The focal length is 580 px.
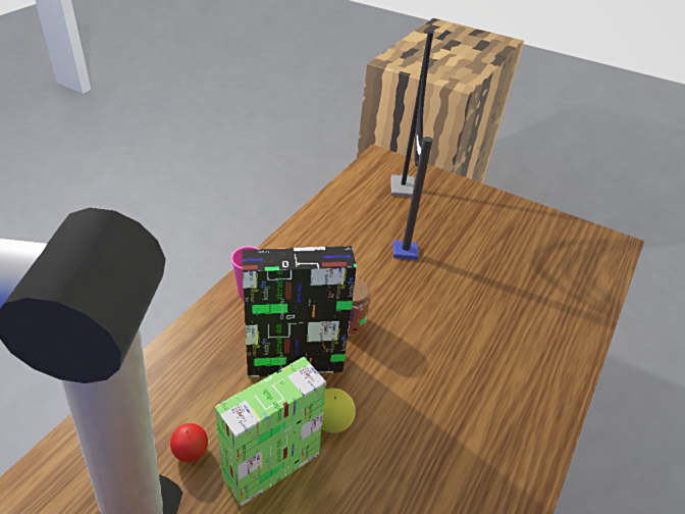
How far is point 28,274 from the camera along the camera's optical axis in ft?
1.447

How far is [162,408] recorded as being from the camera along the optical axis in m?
1.094

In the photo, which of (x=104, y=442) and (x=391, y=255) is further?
(x=391, y=255)

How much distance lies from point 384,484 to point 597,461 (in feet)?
4.722

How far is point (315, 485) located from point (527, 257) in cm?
82.4

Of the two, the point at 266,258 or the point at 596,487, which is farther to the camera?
the point at 596,487

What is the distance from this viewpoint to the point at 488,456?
1085 mm

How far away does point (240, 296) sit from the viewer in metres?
1.324

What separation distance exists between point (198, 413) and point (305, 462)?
0.227 meters

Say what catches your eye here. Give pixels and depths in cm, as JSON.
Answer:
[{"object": "box", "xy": [297, 307], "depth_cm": 104.6}]

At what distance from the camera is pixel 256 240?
289.5 cm

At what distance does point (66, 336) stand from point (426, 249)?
1154 mm

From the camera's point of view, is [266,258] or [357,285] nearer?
[266,258]

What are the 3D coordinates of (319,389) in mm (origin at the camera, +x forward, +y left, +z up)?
(905, 36, -206)

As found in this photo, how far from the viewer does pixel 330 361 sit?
1166 millimetres

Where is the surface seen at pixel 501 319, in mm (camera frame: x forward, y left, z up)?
(1344, -358, -142)

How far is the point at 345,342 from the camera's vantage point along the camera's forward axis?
44.51 inches

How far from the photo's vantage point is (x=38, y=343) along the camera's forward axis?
1.472 ft
